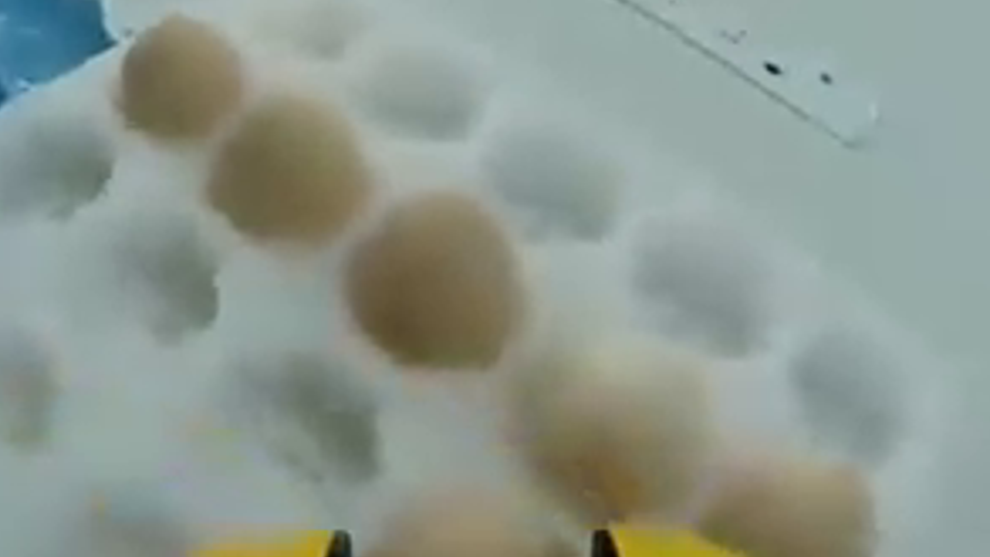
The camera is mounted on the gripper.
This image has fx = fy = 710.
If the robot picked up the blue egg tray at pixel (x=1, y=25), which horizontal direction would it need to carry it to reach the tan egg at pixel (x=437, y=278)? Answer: right
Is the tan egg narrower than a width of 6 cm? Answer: yes
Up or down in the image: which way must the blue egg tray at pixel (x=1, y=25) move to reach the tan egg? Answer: down
